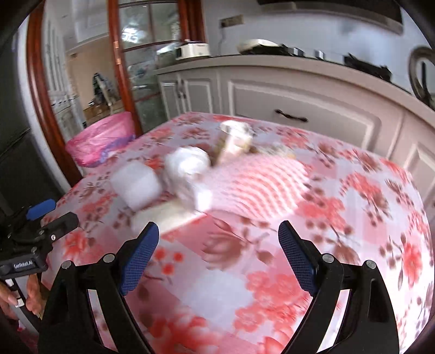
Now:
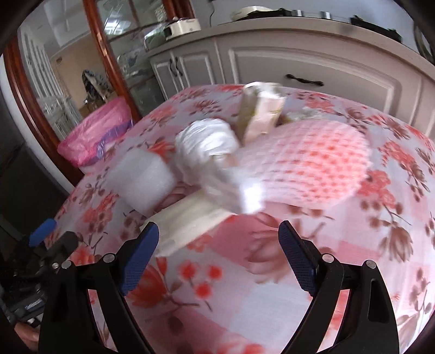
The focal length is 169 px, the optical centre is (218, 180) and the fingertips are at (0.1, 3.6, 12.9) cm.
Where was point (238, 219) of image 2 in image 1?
[202, 222]
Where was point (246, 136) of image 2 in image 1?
[217, 162]
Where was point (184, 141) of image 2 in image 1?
[171, 160]
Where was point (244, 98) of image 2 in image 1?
[221, 133]
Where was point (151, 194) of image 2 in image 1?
[142, 197]
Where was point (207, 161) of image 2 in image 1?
[182, 176]
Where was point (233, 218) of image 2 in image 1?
[198, 221]
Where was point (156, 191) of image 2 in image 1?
[146, 195]
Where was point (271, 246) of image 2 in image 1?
[222, 244]
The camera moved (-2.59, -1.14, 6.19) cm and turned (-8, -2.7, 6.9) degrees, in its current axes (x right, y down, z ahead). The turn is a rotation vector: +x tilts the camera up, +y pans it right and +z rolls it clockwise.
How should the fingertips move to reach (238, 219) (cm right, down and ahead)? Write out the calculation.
In image 1: (202, 222)
Lens distortion: small
With the camera's turn undone = (202, 222) rotated by (8, 2.7, -6.9) degrees = (214, 199)
Disparity in x = 214 − 238 = -24 px
Pixels from centre = 214 − 218 = -4 px
Depth = (focal length × move right − pixels from centre × move ahead) / disparity = (169 × (-2.59) − (-4) × 6.19) / (-24) = (-437.71 − (-24.76)) / (-24) = -412.95 / (-24) = 17.2 cm
Right of the camera = (x − centre x) × depth / focal length = (238 − 218) × 17.2 / 169 = 2.0 cm
Down from the camera = (y − centre y) × depth / focal length = (219 − 180) × 17.2 / 169 = 4.0 cm
Offset = (right, down, depth) − fingertips = (2.0, 4.0, 17.2) − (0.1, 3.6, 12.9) = (1.9, 0.4, 4.3) cm
Between the fingers? no
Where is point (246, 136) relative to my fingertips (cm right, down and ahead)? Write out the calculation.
In image 1: (217, 162)
Lens distortion: too large to triangulate
Depth ≈ 19.4 cm
Right of the camera = (x − centre x) × depth / focal length = (246 − 218) × 19.4 / 169 = 3.2 cm
Down from the camera = (y − centre y) × depth / focal length = (136 − 180) × 19.4 / 169 = -5.1 cm
Offset = (right, down, depth) − fingertips = (3.2, -5.1, 19.4) − (0.1, 3.6, 12.9) = (3.1, -8.7, 6.5) cm
Between the fingers? no
